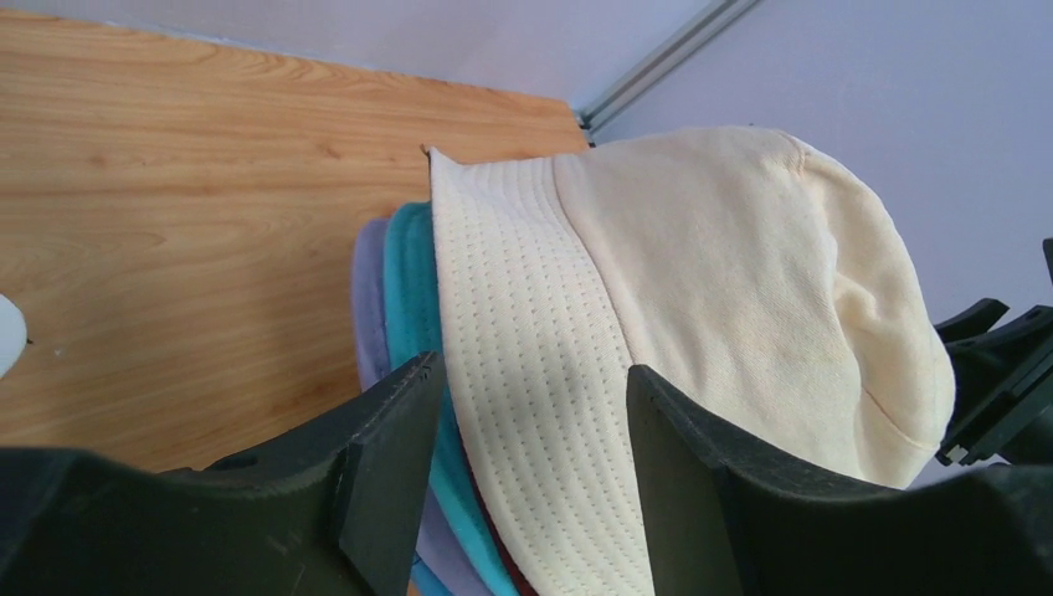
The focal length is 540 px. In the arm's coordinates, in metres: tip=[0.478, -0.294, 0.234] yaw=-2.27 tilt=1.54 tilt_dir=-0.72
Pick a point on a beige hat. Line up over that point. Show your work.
Beige hat: at (692, 253)
Going straight down, the gripper lands at: (490, 395)
Error right in the image ≈ 0.053 m
Error up in the image ≈ 0.059 m
Image right, in the arm's axes = (cos(yaw), sin(yaw)) = (cos(-2.27), sin(-2.27)) = (-0.644, -0.765)
Image up, in the arm's axes = (-sin(yaw), cos(yaw)) = (0.765, -0.644)
Move = error right × image right + error up × image up = 0.053 × (-0.644, -0.765) + 0.059 × (0.765, -0.644) = (0.011, -0.079) m
Goal = tip + move = (0.478, -0.294) + (0.011, -0.079) = (0.489, -0.373) m
Length of the move = √(0.011² + (-0.079)²) = 0.080 m
Already lined up (within 0.02 m)? 0.080 ≥ 0.02, so no
